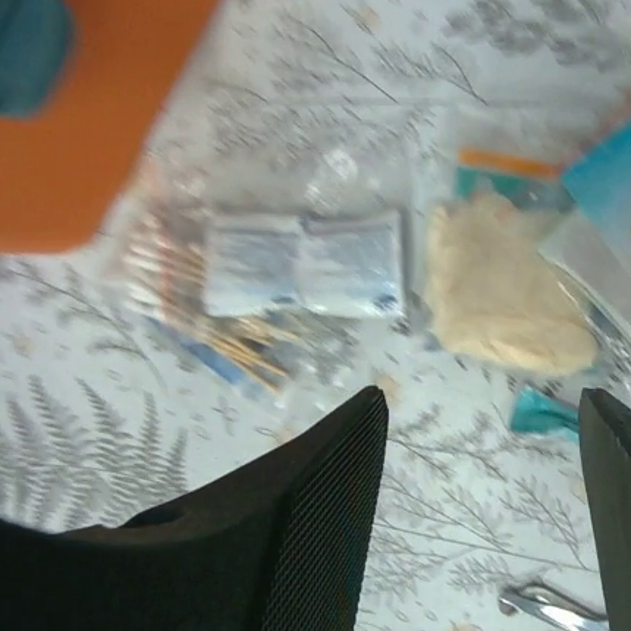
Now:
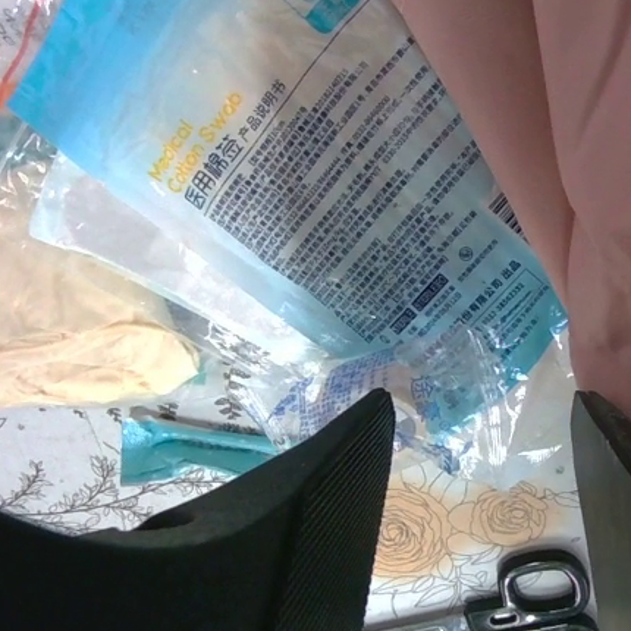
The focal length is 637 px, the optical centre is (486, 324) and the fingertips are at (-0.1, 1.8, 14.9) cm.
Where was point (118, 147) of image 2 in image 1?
[617, 212]
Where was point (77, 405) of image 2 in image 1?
[502, 366]
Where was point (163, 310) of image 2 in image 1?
[591, 317]
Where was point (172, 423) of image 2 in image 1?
[551, 399]
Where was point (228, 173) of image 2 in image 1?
out of view
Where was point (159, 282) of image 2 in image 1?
[603, 297]
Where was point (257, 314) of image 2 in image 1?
out of view
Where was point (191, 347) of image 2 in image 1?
[597, 345]
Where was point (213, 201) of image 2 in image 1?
out of view
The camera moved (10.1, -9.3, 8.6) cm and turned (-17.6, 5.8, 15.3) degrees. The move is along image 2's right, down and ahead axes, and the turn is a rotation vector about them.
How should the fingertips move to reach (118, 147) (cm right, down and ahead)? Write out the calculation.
Same point in image 1: (617, 212)
Lens distortion: small
Without the rotation = (617, 212) rotated by (17.6, -5.8, -15.3) degrees = (497, -30)
Shift in x = 497 - 118 = 379 px
Pixels from centre = 497 - 486 = 11 px
Depth = (focal length * move right - pixels from centre * move ahead) / shift = (637 * 10.1 - 11 * 8.6) / 379 = (6433.7 - 94.6) / 379 = 6339.1 / 379 = 16.7 cm
Right of the camera ≈ -9.8 cm
Down from the camera ≈ -4.7 cm
From the fingertips = (right, down, depth) - fingertips = (-9.8, -4.7, 16.7) - (-0.1, 1.8, 14.9) = (-9.7, -6.5, 1.8) cm
Between the fingers? no
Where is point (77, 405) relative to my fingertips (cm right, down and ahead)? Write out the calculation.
Same point in image 1: (502, 366)
Lens distortion: small
Without the rotation = (502, 366) rotated by (17.6, -5.8, -15.3) degrees = (421, 172)
Shift in x = 421 - 77 = 344 px
Pixels from centre = 421 - 486 = -65 px
Depth = (focal length * move right - pixels from centre * move ahead) / shift = (637 * 10.1 - (-65) * 8.6) / 344 = (6433.7 - (-559)) / 344 = 6992.7 / 344 = 20.3 cm
Right of the camera ≈ -13.2 cm
Down from the camera ≈ 2.6 cm
From the fingertips = (right, down, depth) - fingertips = (-13.2, 2.6, 20.3) - (-0.1, 1.8, 14.9) = (-13.1, 0.8, 5.4) cm
Between the fingers? no
